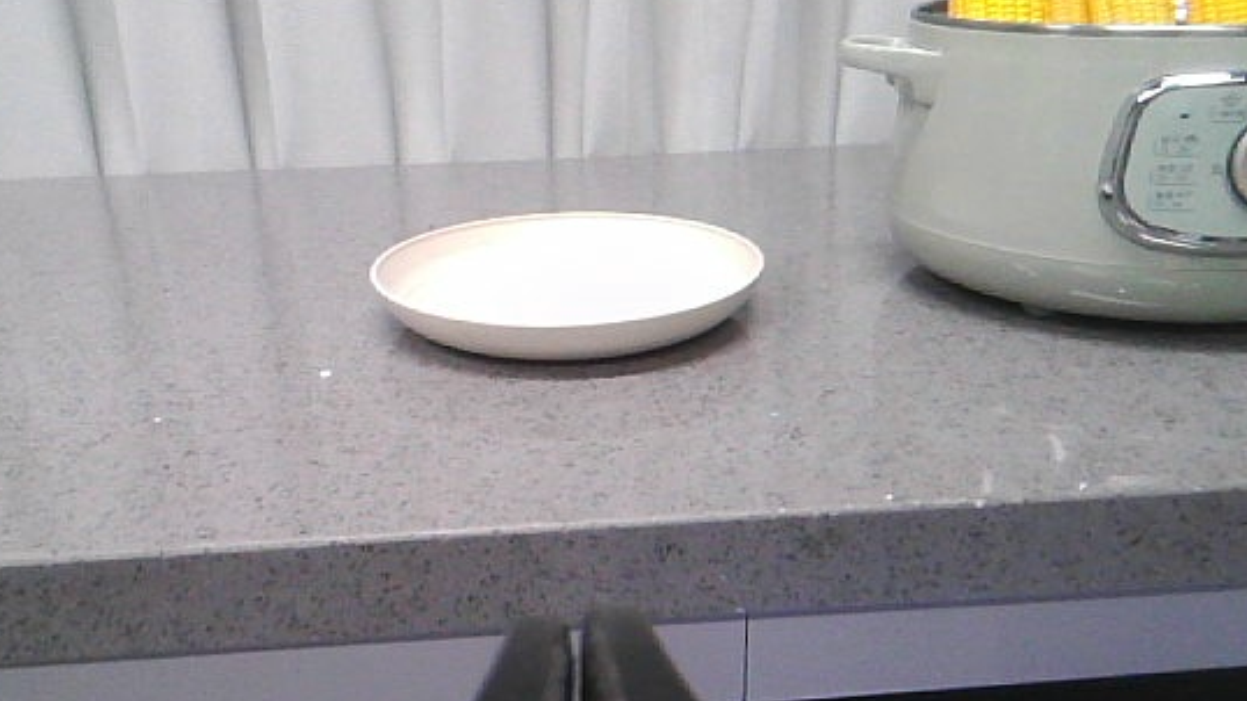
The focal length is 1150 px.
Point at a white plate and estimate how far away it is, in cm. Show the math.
Location: (563, 286)
Edges: (375, 285), (753, 285)
Span in pixels = 753 - 375 = 378 px
True span ≈ 18.5 cm
Distance = focal length * true span / span in pixels = 1150 * 18.5 / 378 = 56.3 cm
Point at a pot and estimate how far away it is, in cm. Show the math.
Location: (1094, 170)
Edges: (1090, 26), (1099, 314)
Span in pixels = sqrt((1099 - 1090)^2 + (314 - 26)^2) = 288 px
True span ≈ 12.3 cm
Distance = focal length * true span / span in pixels = 1150 * 12.3 / 288 = 49.1 cm
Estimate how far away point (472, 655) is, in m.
0.410
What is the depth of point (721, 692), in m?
0.428
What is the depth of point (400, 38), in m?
0.944
